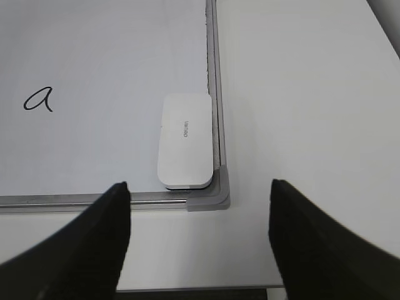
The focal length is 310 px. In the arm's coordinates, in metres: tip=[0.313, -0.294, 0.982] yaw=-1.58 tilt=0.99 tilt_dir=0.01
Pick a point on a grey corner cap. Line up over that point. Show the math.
Grey corner cap: at (212, 197)
Where the gripper would land: (202, 279)
Error right in the picture: about 0.012 m
Error up in the picture: about 0.077 m
Picture right, in the arm's axes = (cos(yaw), sin(yaw)) = (cos(-1.58), sin(-1.58)) = (-0.009, -1.000)
Picture up, in the arm's axes = (-sin(yaw), cos(yaw)) = (1.000, -0.009)
Move = error right * picture right + error up * picture up = 0.012 * (-0.009, -1.000) + 0.077 * (1.000, -0.009) = (0.077, -0.013) m
New position = tip + move = (0.313, -0.294) + (0.077, -0.013) = (0.390, -0.307) m
Length of the move = sqrt(0.077^2 + (-0.013)^2) = 0.078 m
Lined up before moving (within 0.02 m)? 0.078 >= 0.02, so no
